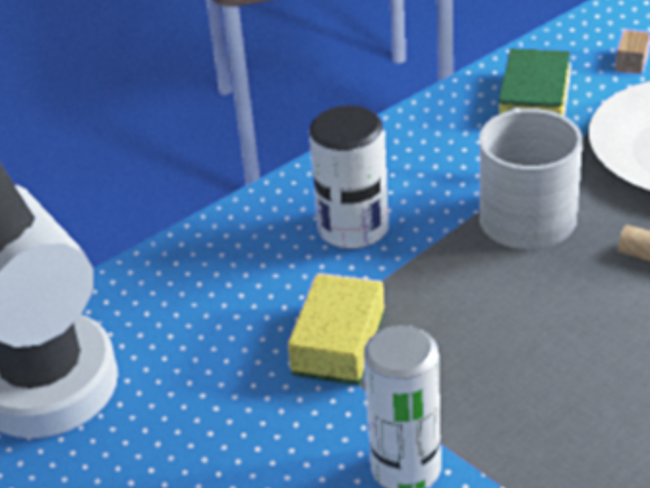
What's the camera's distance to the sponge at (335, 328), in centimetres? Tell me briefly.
About 114 cm from the camera.
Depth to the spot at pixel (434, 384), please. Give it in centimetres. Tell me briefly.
The camera is 99 cm from the spot at pixel (434, 384).
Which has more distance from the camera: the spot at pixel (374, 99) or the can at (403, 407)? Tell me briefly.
the spot at pixel (374, 99)
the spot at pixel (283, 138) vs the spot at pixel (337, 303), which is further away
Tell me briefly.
I'd go with the spot at pixel (283, 138).
